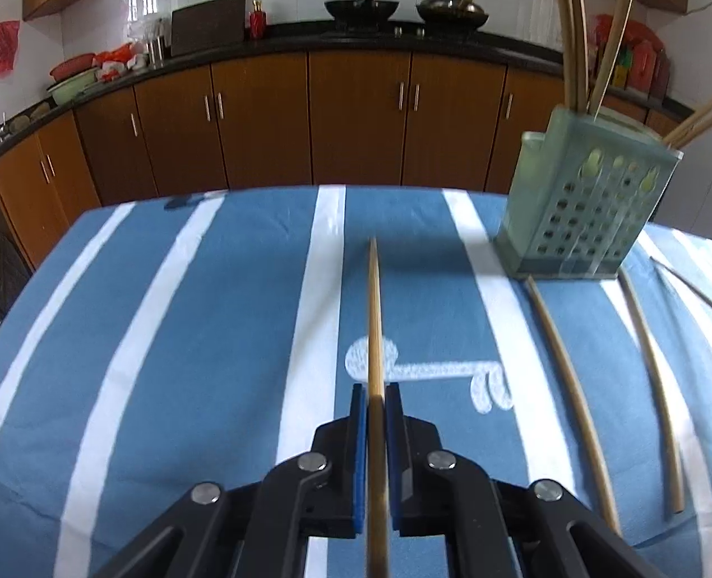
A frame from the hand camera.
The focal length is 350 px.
Check the photo: how much farther is the spot at (x=453, y=280) than the striped tablecloth at (x=181, y=337)? [inches]
=> 1.7
Find the distance between the spot at (x=422, y=149) and the camera. [inches]
=> 51.3
Along the viewing direction, how far away is the green perforated holder at (x=585, y=214)? [inches]
=> 8.3
Is the spot at (x=452, y=80) less than 22in from the camera? True or false?
=> False
